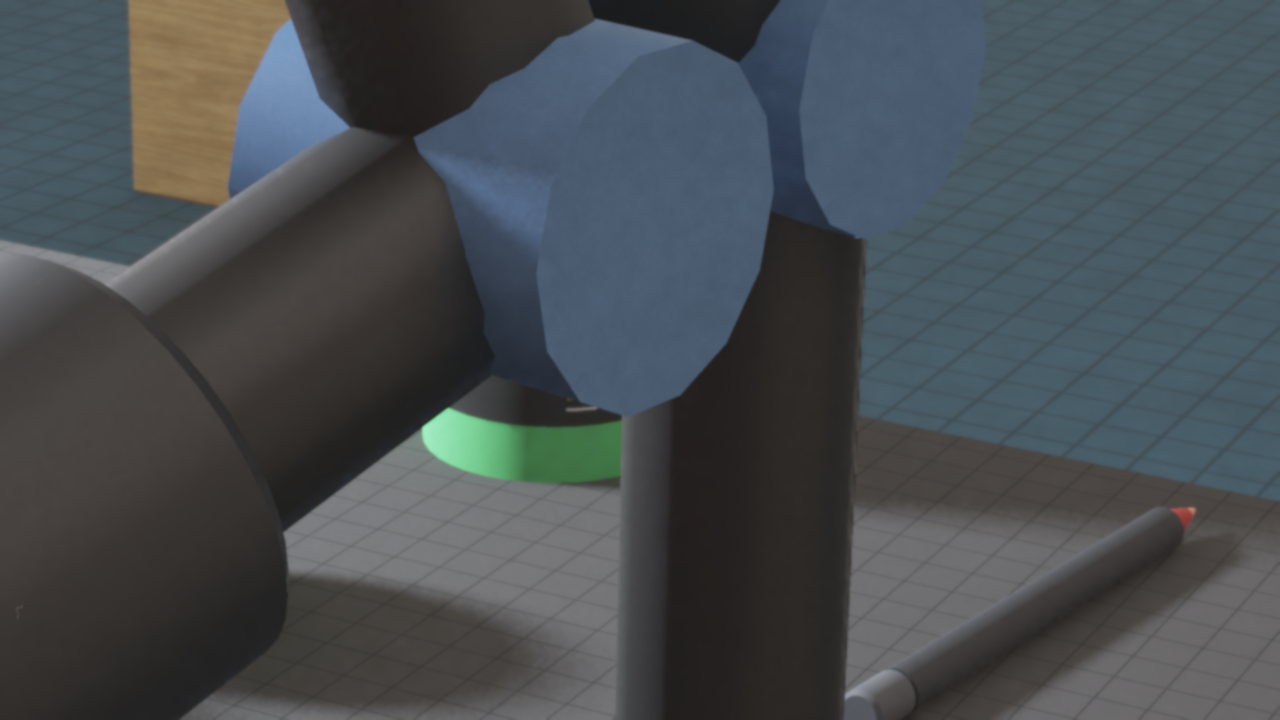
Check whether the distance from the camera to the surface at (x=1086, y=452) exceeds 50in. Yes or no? Yes
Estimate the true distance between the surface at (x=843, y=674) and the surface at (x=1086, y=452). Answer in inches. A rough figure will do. 91
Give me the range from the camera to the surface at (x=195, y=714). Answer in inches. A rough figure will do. 29
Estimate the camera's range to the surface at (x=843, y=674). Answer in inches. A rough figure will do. 24
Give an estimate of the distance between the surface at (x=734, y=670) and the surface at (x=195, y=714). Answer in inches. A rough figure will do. 7
